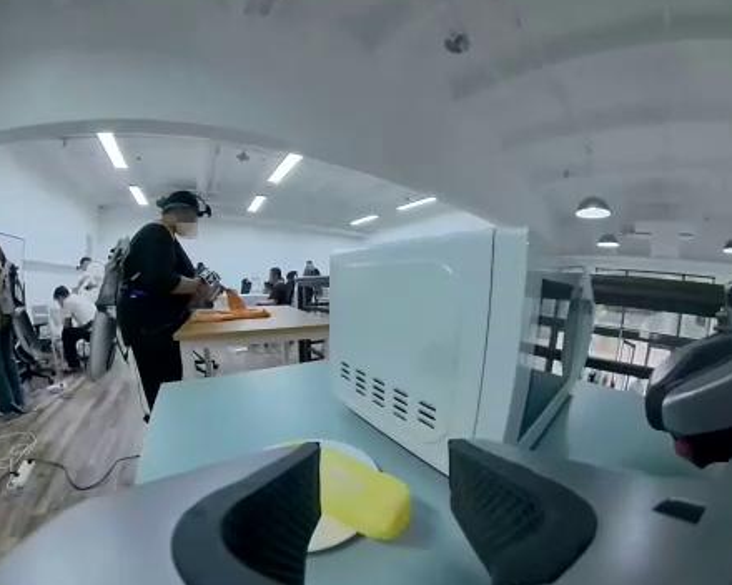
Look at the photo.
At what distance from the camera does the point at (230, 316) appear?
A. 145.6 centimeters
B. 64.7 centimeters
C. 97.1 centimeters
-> A
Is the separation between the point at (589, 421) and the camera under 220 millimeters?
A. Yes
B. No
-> B
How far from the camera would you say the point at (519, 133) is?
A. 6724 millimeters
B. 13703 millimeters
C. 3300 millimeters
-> C
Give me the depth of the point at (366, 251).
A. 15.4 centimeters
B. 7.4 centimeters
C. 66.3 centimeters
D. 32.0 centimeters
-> D
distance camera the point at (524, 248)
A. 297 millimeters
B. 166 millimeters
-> B
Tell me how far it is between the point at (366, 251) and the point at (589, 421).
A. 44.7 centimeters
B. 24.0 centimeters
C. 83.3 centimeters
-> A
